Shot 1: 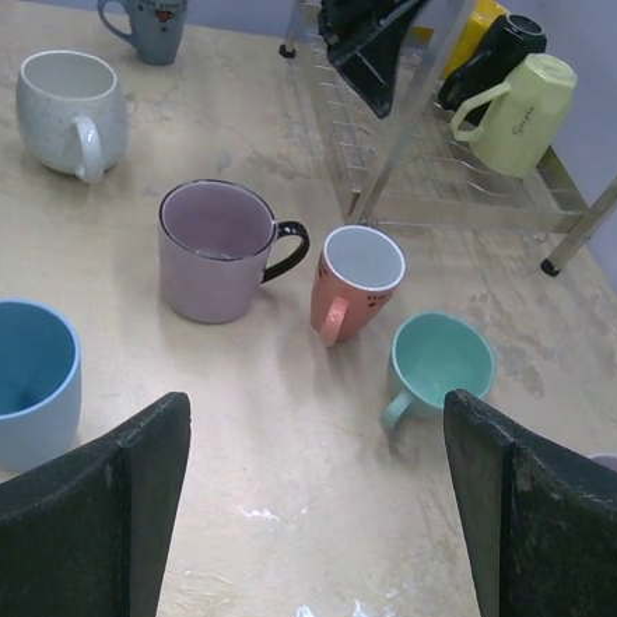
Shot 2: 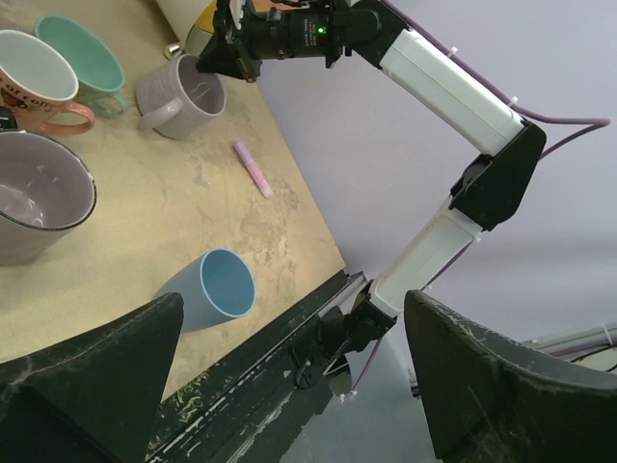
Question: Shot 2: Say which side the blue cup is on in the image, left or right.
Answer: Left

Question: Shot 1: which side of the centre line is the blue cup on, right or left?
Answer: Left

